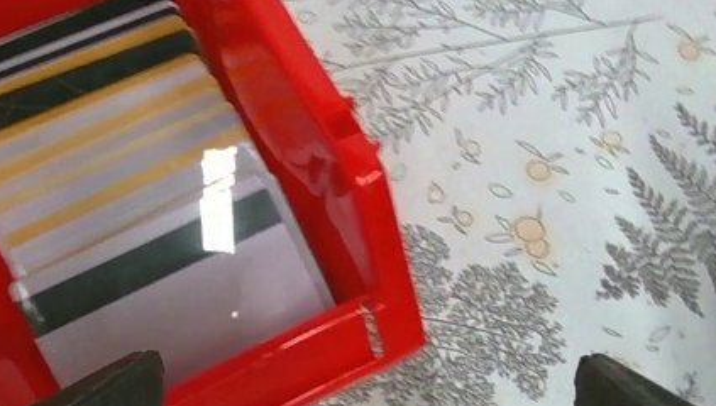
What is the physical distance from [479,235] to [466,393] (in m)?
0.06

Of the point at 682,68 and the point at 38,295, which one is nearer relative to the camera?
the point at 38,295

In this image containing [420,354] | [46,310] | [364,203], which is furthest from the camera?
[420,354]

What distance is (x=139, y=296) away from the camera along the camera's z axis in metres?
0.23

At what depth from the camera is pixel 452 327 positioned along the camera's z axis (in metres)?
0.25

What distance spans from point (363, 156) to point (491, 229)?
95 mm

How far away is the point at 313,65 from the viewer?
19.5 cm

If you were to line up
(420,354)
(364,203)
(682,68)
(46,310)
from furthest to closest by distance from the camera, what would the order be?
1. (682,68)
2. (420,354)
3. (46,310)
4. (364,203)

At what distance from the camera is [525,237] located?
265mm

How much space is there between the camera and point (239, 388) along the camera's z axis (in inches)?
7.84

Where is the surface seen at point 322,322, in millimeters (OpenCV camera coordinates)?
(-10, 34, 204)

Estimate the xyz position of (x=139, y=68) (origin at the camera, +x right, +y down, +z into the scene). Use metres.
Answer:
(-0.074, -0.045, 0.255)

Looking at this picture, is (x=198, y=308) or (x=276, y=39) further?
(x=198, y=308)

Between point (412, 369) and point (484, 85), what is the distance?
11.5cm

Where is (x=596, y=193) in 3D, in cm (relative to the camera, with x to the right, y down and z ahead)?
(9.0, -0.3, 27.4)

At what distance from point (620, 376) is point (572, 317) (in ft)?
0.45

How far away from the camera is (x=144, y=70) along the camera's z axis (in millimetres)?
255

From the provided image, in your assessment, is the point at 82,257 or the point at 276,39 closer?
the point at 276,39

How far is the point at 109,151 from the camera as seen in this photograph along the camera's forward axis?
0.24m

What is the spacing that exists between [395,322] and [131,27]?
0.14 meters

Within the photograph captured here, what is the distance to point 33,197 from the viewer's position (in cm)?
23.6

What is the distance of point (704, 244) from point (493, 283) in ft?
0.28

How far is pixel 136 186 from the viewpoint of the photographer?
9.47 inches
